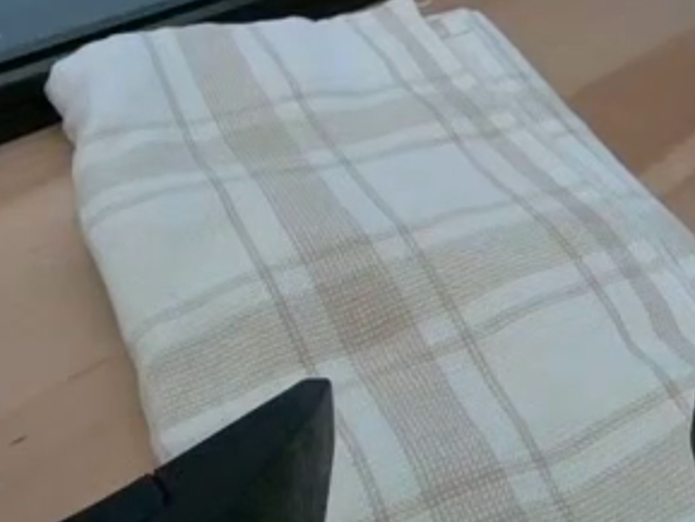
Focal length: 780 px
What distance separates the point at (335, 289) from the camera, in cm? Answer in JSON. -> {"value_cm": 22.8}
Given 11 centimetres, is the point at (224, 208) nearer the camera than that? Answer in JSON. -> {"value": false}
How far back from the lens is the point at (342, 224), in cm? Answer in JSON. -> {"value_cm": 23.8}
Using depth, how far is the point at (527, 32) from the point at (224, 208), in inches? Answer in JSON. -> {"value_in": 7.3}
